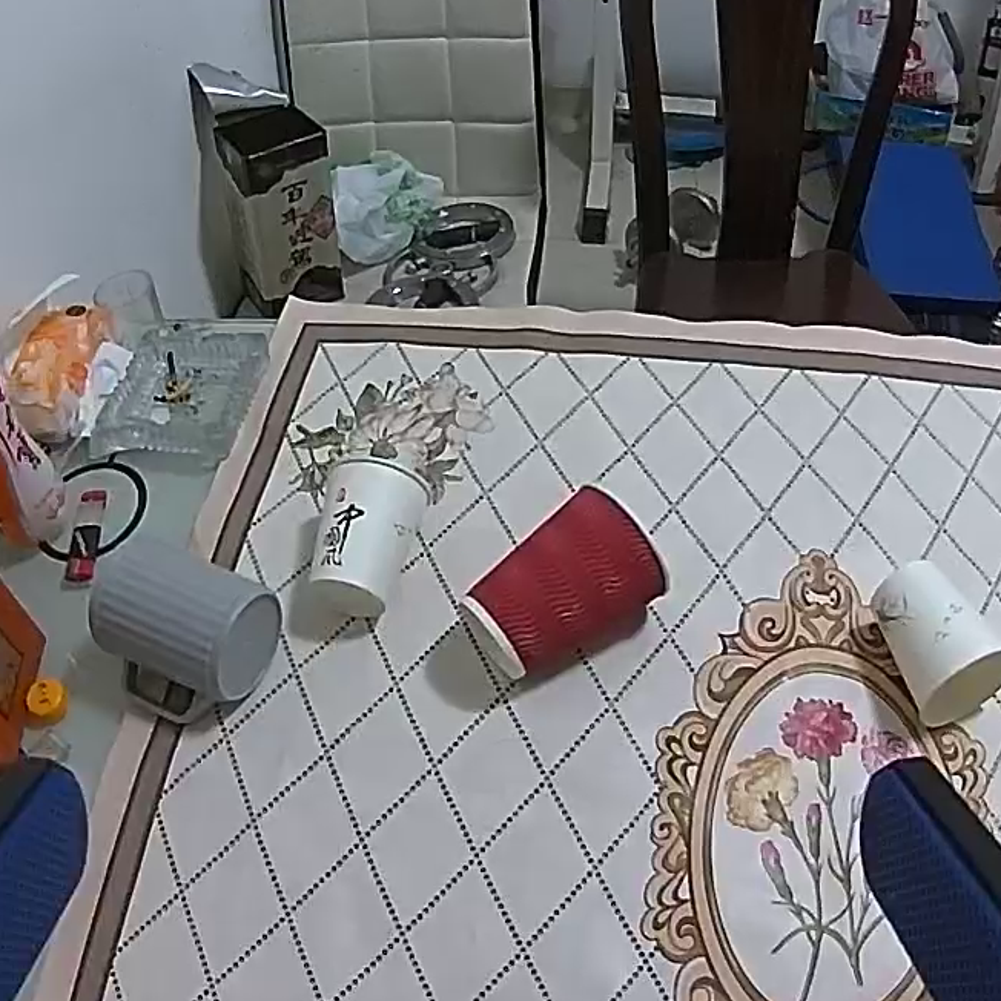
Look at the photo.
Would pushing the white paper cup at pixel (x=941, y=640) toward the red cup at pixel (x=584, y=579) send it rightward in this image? No
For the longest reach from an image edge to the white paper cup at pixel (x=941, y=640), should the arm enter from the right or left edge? Left
